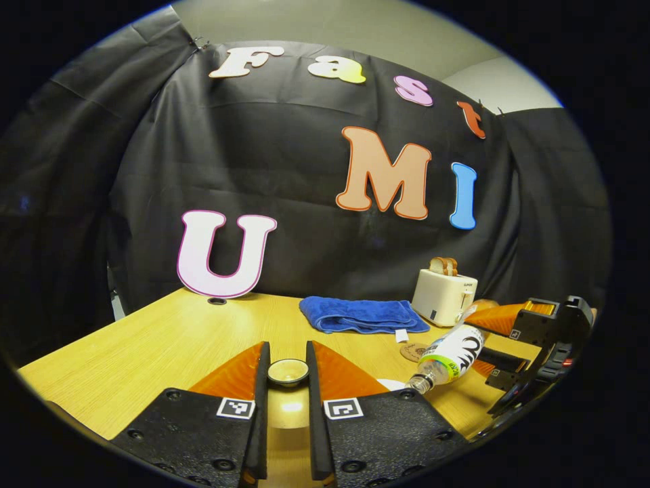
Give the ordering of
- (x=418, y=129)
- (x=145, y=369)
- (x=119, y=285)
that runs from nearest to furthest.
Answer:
(x=145, y=369) → (x=119, y=285) → (x=418, y=129)

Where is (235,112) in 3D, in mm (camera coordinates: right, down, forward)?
(-278, -520, 568)

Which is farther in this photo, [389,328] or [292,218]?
[292,218]

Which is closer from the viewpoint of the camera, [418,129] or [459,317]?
[459,317]

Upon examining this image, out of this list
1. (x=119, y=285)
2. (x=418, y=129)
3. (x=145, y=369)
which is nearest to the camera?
(x=145, y=369)

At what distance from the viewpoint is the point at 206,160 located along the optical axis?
1.895 ft

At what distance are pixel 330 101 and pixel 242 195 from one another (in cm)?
49.4

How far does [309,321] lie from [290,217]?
1.147 ft

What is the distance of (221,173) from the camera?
60.0 centimetres

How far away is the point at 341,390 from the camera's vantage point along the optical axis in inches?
3.42

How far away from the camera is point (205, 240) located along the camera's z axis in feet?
1.934

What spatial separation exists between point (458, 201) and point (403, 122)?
0.392 m

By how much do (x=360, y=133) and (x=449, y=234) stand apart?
1.668ft

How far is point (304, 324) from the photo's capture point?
48.2 cm

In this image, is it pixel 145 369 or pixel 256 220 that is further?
pixel 256 220

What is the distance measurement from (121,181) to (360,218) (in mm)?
772

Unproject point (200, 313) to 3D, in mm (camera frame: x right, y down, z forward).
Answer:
(-285, 186, 422)

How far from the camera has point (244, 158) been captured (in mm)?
604

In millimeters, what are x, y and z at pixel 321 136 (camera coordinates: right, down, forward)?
(4, -388, 617)

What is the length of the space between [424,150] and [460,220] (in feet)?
1.046

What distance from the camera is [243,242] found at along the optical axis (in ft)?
2.091

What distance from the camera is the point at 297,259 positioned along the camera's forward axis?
667 mm

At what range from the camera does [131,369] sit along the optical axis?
151 mm
